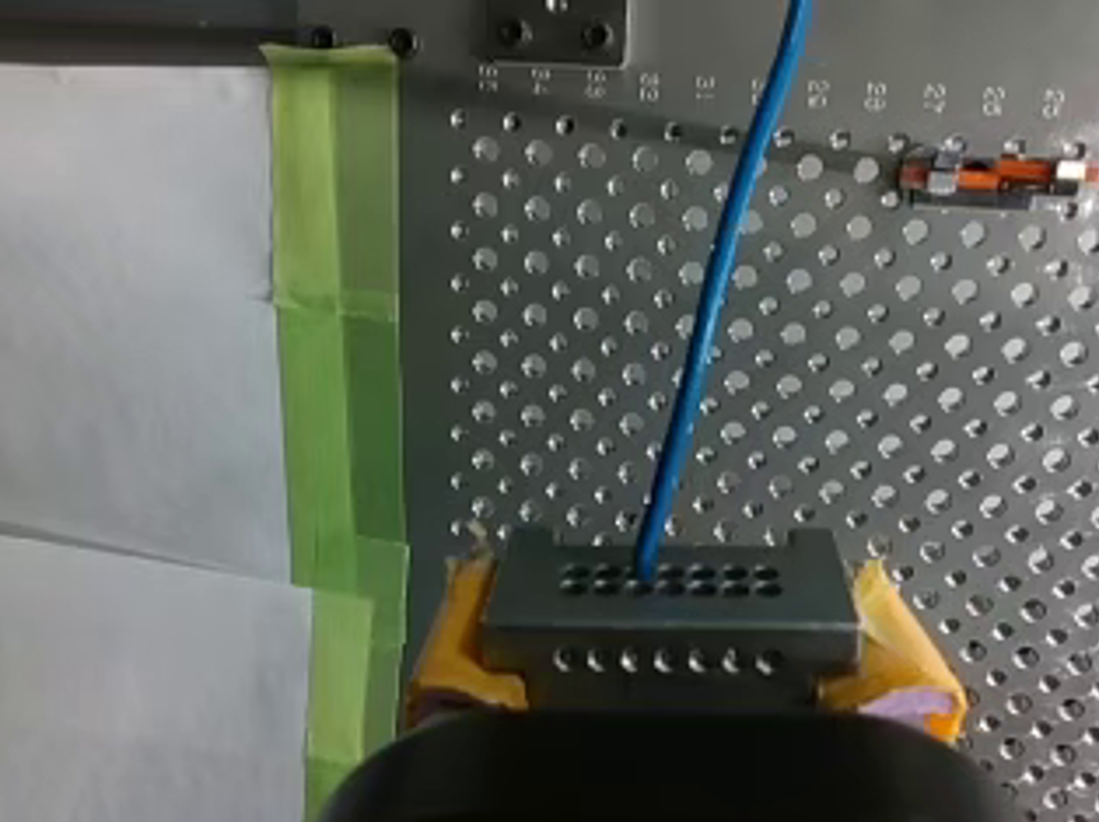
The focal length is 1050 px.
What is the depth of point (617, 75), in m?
0.380
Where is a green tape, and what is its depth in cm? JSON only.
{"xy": [334, 85], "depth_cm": 39.5}
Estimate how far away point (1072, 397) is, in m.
0.388
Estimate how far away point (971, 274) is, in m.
0.381
